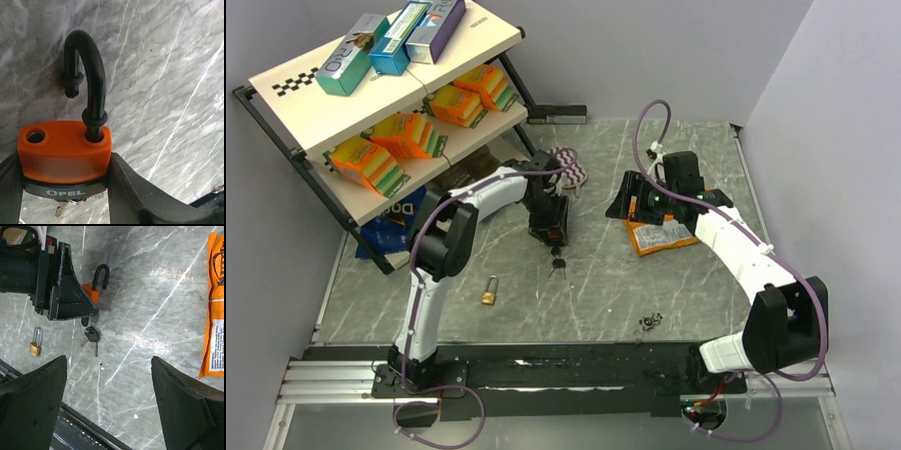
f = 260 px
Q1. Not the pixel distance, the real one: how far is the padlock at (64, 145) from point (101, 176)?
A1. About 25 mm

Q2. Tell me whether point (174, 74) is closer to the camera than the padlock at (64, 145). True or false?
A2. False

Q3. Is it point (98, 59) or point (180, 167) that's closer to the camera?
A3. Point (98, 59)

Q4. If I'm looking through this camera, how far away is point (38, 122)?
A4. About 135 mm

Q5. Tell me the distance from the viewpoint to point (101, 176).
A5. About 122 mm

